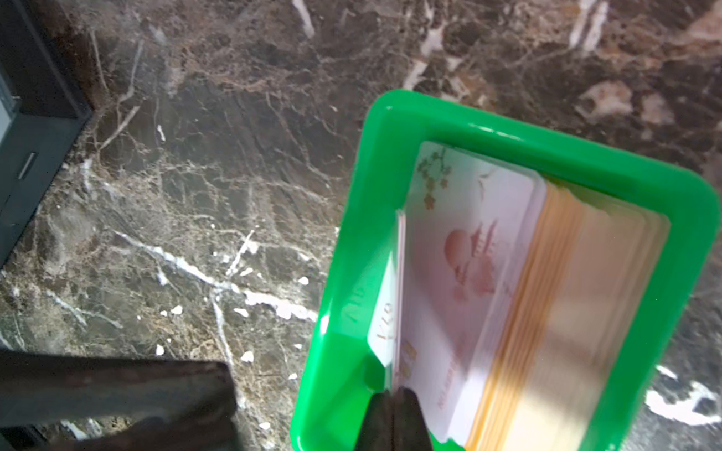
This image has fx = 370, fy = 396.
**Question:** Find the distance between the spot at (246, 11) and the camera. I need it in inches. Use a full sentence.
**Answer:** The spot at (246, 11) sits 7 inches from the camera.

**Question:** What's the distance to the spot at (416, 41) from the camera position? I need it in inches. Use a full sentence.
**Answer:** The scene depth at the spot at (416, 41) is 6 inches.

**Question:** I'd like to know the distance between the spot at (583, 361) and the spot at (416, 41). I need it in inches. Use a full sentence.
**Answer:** In the real scene, the spot at (583, 361) and the spot at (416, 41) are separated by 5 inches, point to point.

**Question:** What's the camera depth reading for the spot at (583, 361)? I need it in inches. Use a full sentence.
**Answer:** Seen from the camera, the spot at (583, 361) lies at a depth of 4 inches.

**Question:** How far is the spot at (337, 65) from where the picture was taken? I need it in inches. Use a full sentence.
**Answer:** From the lens, the spot at (337, 65) is about 6 inches away.

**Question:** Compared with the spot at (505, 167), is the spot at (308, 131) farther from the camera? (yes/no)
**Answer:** yes

